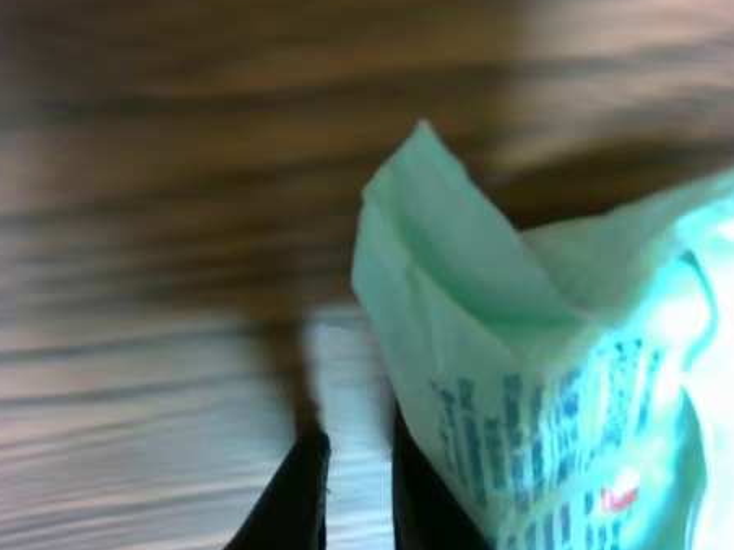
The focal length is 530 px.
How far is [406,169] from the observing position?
7.0cm

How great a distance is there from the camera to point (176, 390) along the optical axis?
8.8 centimetres

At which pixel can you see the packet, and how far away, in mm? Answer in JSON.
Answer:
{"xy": [624, 356], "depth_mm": 78}

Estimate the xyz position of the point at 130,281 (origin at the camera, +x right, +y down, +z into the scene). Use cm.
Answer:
(-3.4, 0.1, 7.6)

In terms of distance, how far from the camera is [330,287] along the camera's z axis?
80 mm

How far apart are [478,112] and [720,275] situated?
4.3cm

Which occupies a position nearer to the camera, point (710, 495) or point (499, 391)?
point (499, 391)

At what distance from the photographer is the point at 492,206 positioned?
0.07 metres

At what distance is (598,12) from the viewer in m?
0.06

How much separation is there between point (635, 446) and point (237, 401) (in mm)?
68

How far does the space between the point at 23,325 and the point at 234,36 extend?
53mm

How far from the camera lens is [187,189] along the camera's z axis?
0.07 meters

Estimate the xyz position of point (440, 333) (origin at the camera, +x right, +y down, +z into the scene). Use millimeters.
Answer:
(10, 8, 74)

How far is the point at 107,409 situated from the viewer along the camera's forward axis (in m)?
0.09

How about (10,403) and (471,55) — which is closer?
(471,55)

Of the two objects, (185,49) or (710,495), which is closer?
(185,49)

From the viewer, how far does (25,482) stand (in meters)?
0.10

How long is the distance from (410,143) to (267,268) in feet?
0.09
